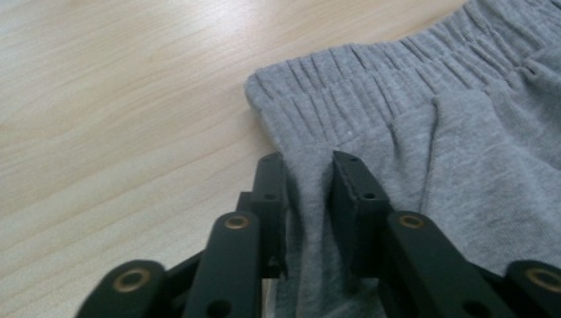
### What's the camera's distance to the grey garment at (x=429, y=133) (millimetres)? Return JSON.
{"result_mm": 118}

### What's the camera's distance to the point at (x=488, y=61) (millimetres)? Return JSON.
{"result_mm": 142}

### What's the camera's distance to the point at (x=84, y=115) (millimetres)? Return JSON.
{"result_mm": 128}

### What's the camera's distance to the point at (x=154, y=47) (millimetres)? Return JSON.
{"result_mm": 148}

### What's the camera's distance to the point at (x=15, y=113) (millimetres)? Return JSON.
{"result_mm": 128}

### What's the camera's distance to the point at (x=101, y=255) (millimetres)? Return JSON.
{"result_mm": 103}

